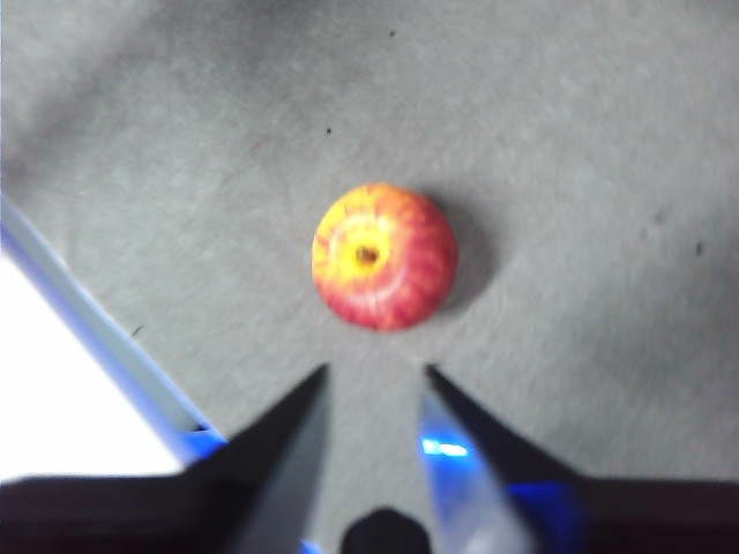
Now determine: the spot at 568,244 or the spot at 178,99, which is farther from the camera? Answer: the spot at 178,99
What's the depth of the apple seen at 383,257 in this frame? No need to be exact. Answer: 25 cm
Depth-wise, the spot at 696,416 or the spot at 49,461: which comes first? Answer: the spot at 696,416
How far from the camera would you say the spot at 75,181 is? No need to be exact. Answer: 37 cm
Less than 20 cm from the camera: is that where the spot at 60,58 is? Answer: no
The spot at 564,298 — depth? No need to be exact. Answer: 28 cm
